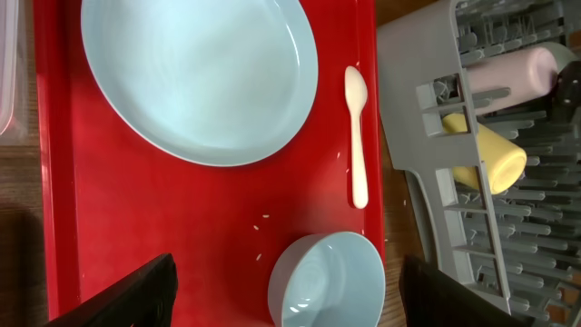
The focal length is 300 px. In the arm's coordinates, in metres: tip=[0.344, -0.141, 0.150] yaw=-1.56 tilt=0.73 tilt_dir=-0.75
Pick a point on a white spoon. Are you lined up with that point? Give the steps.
White spoon: at (356, 87)
Going straight down, the gripper lands at: (181, 215)
Offset right in the picture ≈ 0.179 m
Offset up in the picture ≈ 0.130 m
Picture right, in the arm's axes = (cos(yaw), sin(yaw)) = (cos(-1.56), sin(-1.56)) = (0.011, -1.000)
Picture up, in the arm's axes = (-sin(yaw), cos(yaw)) = (1.000, 0.011)
Move = offset right × picture right + offset up × picture up = 0.179 × (0.011, -1.000) + 0.130 × (1.000, 0.011) = (0.132, -0.178) m
New position = tip + move = (0.344, -0.141) + (0.132, -0.178) = (0.476, -0.319) m
Distance to move = √(0.132² + (-0.178)²) = 0.222 m
Lined up (within 0.02 m)? 0.222 ≥ 0.02, so no
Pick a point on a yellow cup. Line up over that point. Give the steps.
Yellow cup: at (503, 155)
Going straight down, the gripper lands at: (181, 215)
Offset right in the picture ≈ 0.310 m
Offset up in the picture ≈ 0.056 m
Picture right, in the arm's axes = (cos(yaw), sin(yaw)) = (cos(-1.56), sin(-1.56)) = (0.011, -1.000)
Picture up, in the arm's axes = (-sin(yaw), cos(yaw)) = (1.000, 0.011)
Move = offset right × picture right + offset up × picture up = 0.310 × (0.011, -1.000) + 0.056 × (1.000, 0.011) = (0.059, -0.309) m
New position = tip + move = (0.344, -0.141) + (0.059, -0.309) = (0.403, -0.450) m
Distance to move = √(0.059² + (-0.309)²) = 0.315 m
Lined up already (within 0.02 m)? 0.315 ≥ 0.02, so no
